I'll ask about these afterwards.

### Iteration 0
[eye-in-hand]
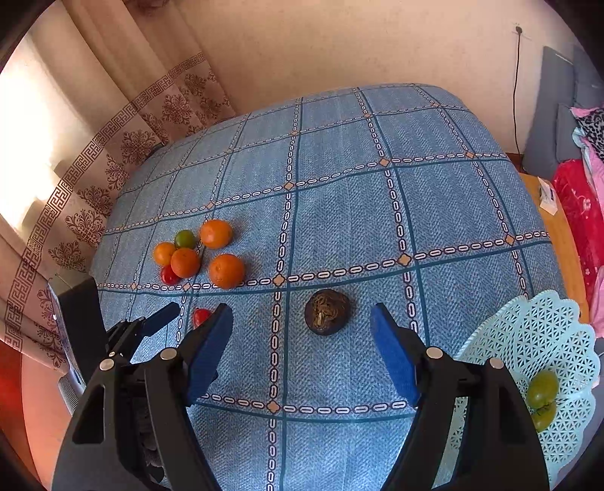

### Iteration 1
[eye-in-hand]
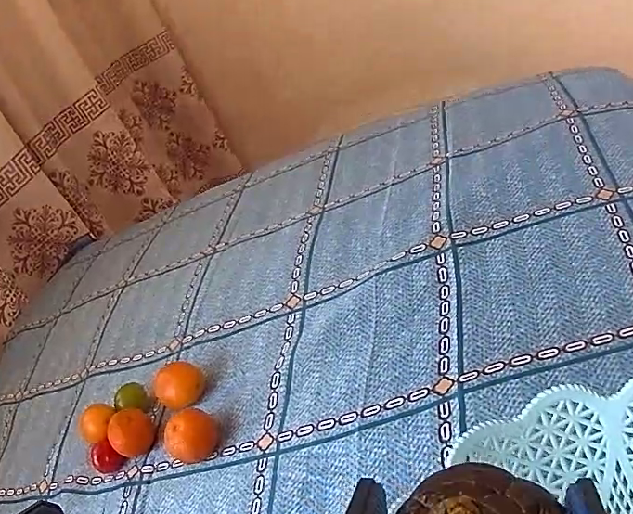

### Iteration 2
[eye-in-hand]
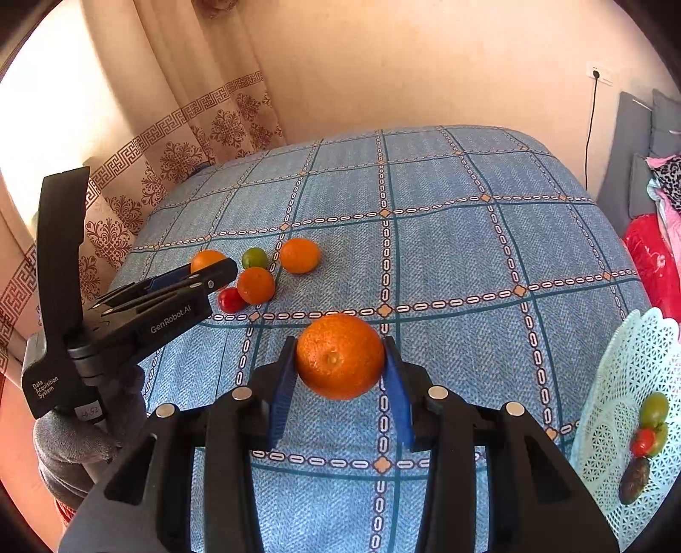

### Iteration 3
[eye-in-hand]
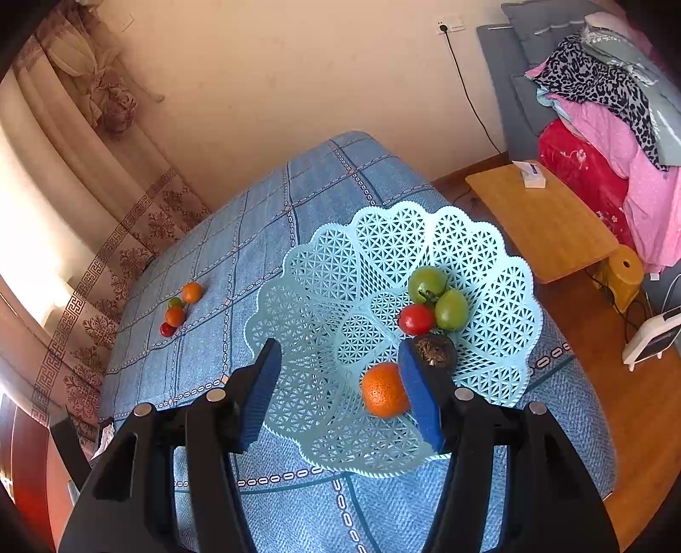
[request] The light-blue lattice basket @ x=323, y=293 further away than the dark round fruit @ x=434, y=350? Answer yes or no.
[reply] yes
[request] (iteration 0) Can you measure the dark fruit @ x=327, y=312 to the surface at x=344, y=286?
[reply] about 1.5 inches
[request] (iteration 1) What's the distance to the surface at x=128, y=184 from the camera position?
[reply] about 40.4 inches
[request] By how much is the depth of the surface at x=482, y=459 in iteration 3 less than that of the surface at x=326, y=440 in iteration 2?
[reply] 4.8 inches
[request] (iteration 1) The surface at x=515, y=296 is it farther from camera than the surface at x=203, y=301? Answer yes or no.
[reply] no
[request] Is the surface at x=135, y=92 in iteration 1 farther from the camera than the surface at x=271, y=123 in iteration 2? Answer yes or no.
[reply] yes
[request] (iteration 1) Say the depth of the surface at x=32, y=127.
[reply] about 34.1 inches
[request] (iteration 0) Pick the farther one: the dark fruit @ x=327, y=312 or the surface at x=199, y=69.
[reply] the surface at x=199, y=69
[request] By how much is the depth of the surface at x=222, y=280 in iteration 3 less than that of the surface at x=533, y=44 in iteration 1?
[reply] 26.8 inches
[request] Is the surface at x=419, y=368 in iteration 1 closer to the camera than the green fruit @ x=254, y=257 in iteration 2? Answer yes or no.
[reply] no
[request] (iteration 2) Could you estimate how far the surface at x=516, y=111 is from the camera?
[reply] about 29.3 inches
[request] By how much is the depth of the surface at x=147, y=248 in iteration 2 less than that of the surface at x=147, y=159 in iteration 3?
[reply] 21.3 inches
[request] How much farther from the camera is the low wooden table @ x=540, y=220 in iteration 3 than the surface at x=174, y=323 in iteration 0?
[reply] 16.3 inches
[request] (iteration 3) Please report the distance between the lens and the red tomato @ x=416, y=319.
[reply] about 7.4 inches
